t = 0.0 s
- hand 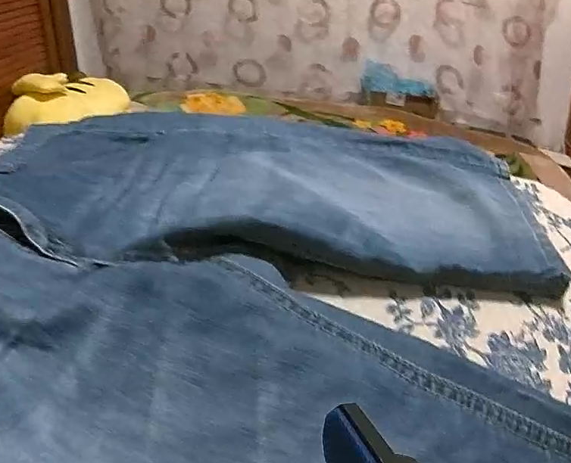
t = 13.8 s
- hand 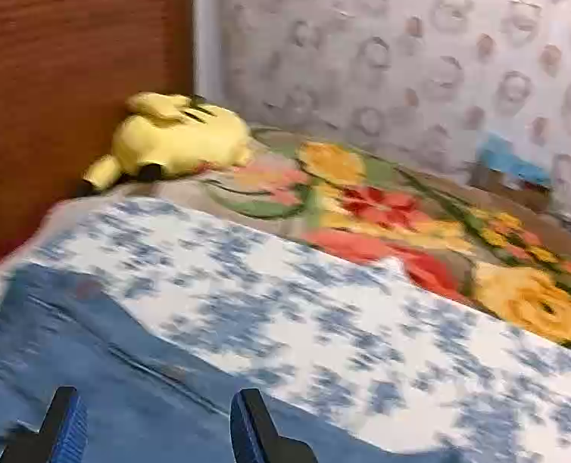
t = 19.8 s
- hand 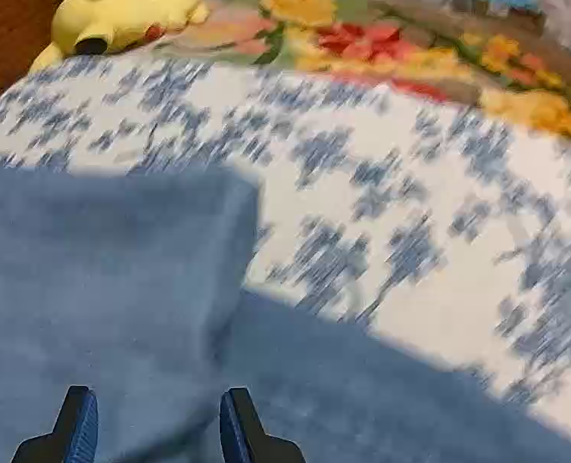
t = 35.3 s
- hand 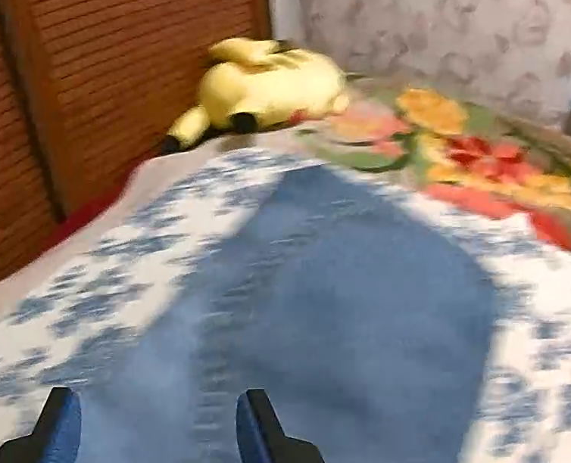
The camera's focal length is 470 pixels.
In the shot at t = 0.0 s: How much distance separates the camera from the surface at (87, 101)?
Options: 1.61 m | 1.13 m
1.13 m
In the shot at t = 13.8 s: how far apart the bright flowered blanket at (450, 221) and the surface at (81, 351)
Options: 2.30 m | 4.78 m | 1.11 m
1.11 m
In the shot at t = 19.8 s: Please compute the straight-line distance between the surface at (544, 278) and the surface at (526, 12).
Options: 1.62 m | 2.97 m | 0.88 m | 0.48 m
1.62 m
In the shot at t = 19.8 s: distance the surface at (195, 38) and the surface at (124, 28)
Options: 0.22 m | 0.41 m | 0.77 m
0.22 m
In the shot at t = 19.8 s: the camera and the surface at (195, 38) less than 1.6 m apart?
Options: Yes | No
Yes
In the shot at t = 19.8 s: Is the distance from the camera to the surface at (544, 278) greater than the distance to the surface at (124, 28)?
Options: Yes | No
No
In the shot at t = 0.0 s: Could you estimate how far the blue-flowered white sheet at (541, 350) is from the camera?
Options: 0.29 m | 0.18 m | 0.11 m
0.29 m
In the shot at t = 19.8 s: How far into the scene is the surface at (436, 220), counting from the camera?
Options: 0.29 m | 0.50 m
0.29 m
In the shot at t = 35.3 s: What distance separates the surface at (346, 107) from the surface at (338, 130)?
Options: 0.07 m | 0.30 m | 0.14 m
0.14 m
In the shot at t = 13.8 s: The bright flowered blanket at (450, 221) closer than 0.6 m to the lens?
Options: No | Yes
No
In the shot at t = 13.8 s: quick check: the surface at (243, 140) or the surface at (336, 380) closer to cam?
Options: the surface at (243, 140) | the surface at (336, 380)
the surface at (336, 380)
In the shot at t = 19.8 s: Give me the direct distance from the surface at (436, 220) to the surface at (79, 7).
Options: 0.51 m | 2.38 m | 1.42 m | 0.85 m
0.85 m
